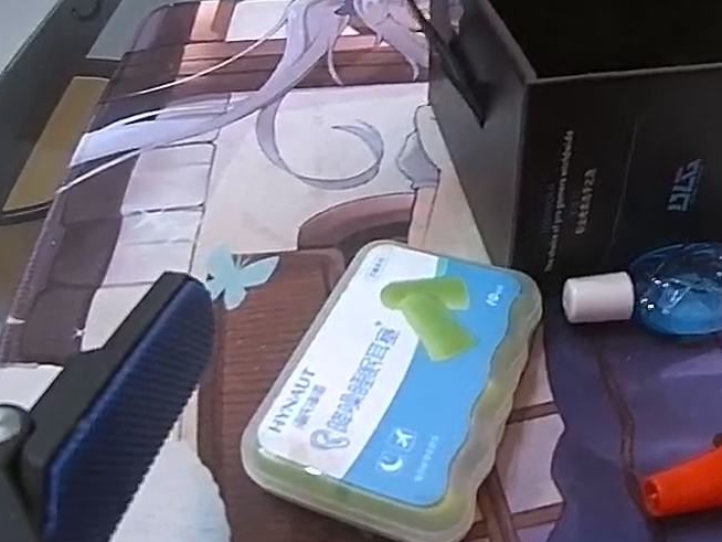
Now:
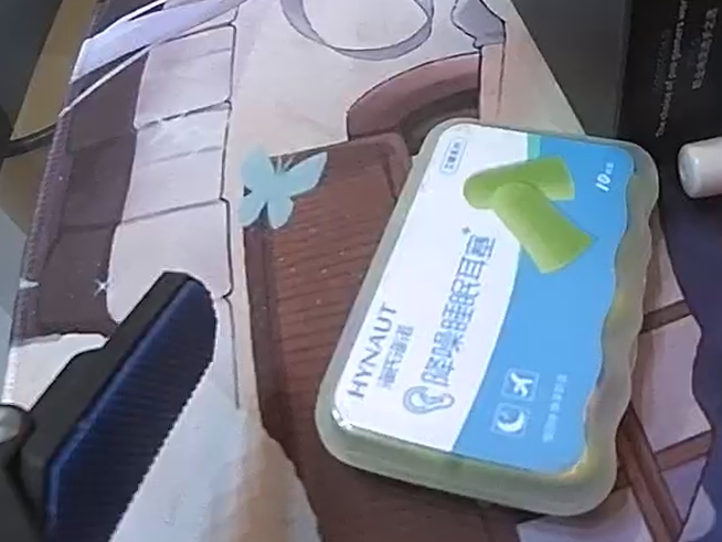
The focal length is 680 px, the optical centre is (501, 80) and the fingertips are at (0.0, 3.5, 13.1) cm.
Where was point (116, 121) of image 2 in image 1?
[105, 206]
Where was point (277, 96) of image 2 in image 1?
[243, 207]
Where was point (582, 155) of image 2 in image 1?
[479, 277]
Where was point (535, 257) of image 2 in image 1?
[428, 348]
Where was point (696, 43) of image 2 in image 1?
[577, 197]
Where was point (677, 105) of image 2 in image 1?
[562, 246]
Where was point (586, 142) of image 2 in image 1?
[486, 269]
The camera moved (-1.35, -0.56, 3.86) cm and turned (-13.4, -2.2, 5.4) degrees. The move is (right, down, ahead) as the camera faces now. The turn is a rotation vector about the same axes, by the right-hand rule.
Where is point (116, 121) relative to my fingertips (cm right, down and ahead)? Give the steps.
Same point in image 1: (105, 206)
Lens distortion: too large to triangulate
Depth by eye ≈ 18.3 cm
Right of the camera ≈ -11.7 cm
Down from the camera ≈ 1.3 cm
From the fingertips = (right, down, depth) - fingertips = (-11.7, 1.3, 18.3) - (0.0, 3.5, 13.1) = (-11.7, -2.2, 5.2) cm
Would the fingertips close on that exact spot? no
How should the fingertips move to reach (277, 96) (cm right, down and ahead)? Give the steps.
Same point in image 1: (243, 207)
Lens distortion: too large to triangulate
Depth by eye ≈ 19.0 cm
Right of the camera ≈ -6.5 cm
Down from the camera ≈ 0.5 cm
From the fingertips = (right, down, depth) - fingertips = (-6.5, 0.5, 19.0) - (0.0, 3.5, 13.1) = (-6.5, -3.0, 5.9) cm
Would the fingertips close on that exact spot? no
